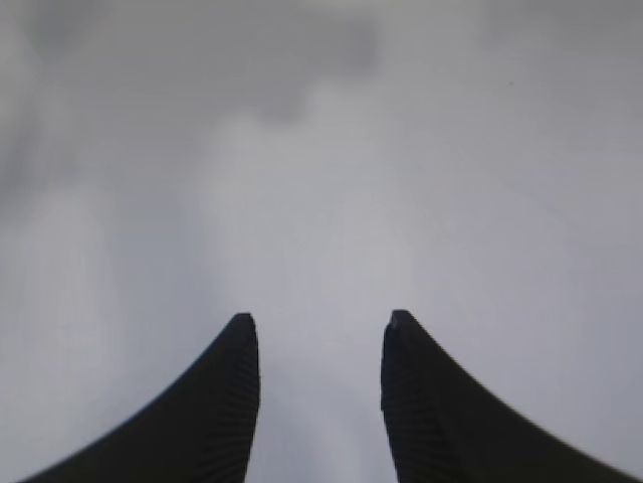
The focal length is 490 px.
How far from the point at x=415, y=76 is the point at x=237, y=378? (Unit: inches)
approx. 7.8 inches
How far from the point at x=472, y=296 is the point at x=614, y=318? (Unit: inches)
approx. 3.3 inches
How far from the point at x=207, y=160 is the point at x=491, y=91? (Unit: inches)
approx. 5.9 inches
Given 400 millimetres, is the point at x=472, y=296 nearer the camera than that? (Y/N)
Y
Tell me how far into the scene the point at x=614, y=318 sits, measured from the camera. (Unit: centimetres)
approx. 28.4 centimetres
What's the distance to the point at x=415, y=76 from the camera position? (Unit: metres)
approx. 0.250 metres
